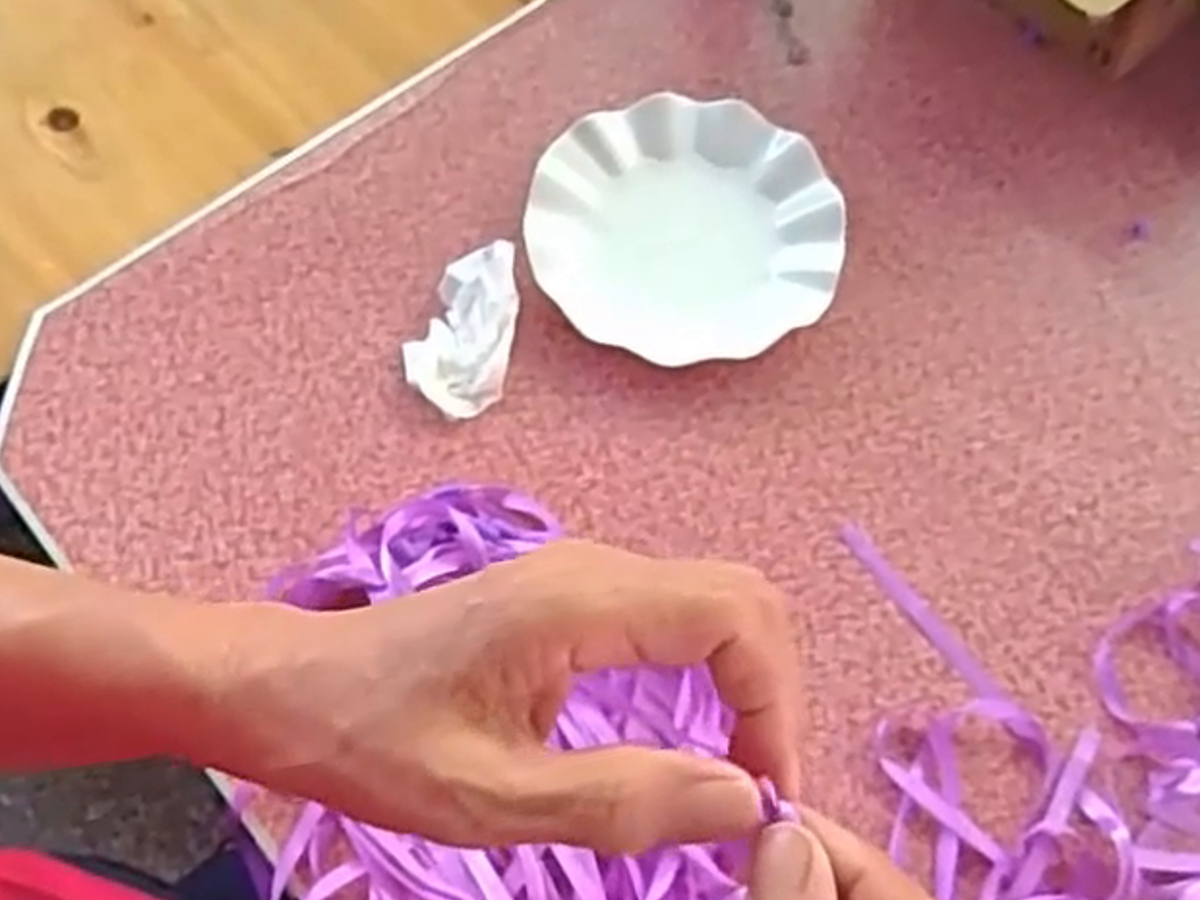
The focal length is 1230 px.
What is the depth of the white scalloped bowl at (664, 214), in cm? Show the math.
Opposite edges: (522, 230), (847, 230)
Real size: about 19.5 cm
Size in pixels = 847 - 522 = 325 px
Distance = focal length * real size / size in pixels = 1230 * 19.5 / 325 = 73.8 cm
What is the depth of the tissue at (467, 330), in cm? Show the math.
Opposite edges: (498, 240), (462, 422)
Real size: about 10.7 cm
Size in pixels = sqrt((498 - 462)^2 + (422 - 240)^2) = 186 px
Distance = focal length * real size / size in pixels = 1230 * 10.7 / 186 = 70.8 cm
